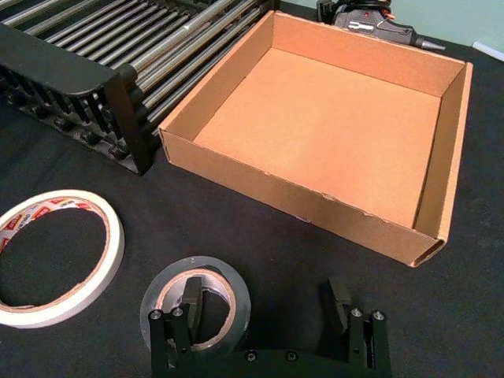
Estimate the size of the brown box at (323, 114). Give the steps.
True size ≈ 20.1 cm
Endpoints: (214, 67), (457, 172)
Size in the image = sqrt((457 - 214)^2 + (172 - 67)^2) = 265 px
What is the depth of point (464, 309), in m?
0.192
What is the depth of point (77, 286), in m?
0.186
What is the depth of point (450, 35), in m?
0.364
